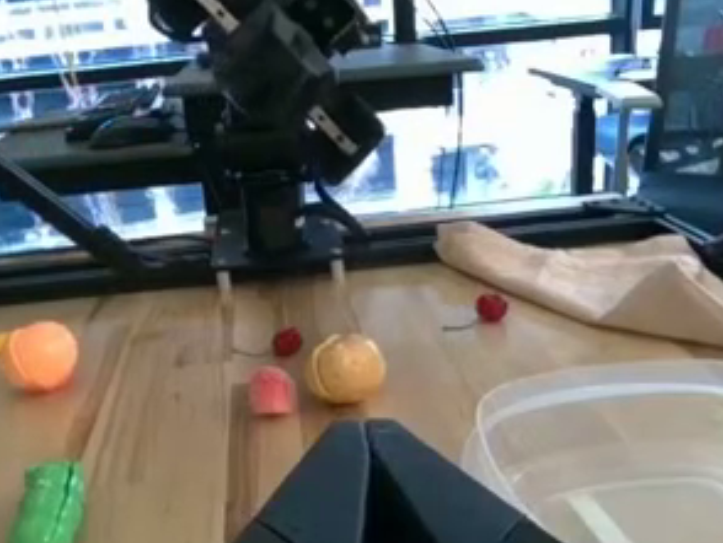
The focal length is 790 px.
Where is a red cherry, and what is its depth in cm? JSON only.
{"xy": [288, 337], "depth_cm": 61.6}
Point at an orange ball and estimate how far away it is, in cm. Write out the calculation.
Location: (43, 347)
Edges: (1, 357), (77, 357)
Apparent size = 77 − 1 = 76 px
Physical size ≈ 5.3 cm
Distance from the camera = focal length × physical size ÷ apparent size = 790 × 5.3 ÷ 76 = 55.1 cm
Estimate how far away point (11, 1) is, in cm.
309.5
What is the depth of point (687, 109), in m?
2.416
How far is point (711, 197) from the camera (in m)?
2.239
